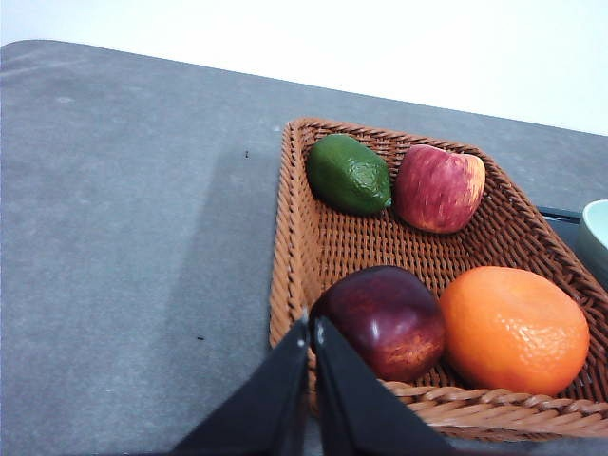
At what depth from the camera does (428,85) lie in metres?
0.710

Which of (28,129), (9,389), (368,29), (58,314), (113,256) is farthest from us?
(368,29)

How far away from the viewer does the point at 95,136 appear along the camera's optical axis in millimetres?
429

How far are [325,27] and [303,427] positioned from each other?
645 mm

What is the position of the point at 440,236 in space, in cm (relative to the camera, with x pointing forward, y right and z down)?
(37.7, 10.8, 0.8)

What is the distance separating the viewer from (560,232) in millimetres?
441

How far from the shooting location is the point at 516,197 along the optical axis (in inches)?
13.64

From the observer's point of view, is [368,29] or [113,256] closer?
[113,256]

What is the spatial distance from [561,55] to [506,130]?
0.477ft

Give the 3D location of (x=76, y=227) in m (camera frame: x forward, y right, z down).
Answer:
(0.315, -0.174, 0.000)

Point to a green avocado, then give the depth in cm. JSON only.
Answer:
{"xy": [348, 174], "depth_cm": 34.7}

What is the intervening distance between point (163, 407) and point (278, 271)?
0.089 metres

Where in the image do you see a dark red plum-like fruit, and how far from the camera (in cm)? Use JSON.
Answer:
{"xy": [385, 321], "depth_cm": 20.1}

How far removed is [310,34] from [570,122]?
47.7 centimetres

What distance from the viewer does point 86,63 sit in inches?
23.35

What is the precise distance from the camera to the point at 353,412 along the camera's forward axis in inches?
3.09

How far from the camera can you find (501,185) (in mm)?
366

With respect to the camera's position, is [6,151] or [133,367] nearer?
[133,367]

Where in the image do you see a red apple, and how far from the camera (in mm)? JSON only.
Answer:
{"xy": [438, 187], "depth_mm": 334}

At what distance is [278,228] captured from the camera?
0.250 meters
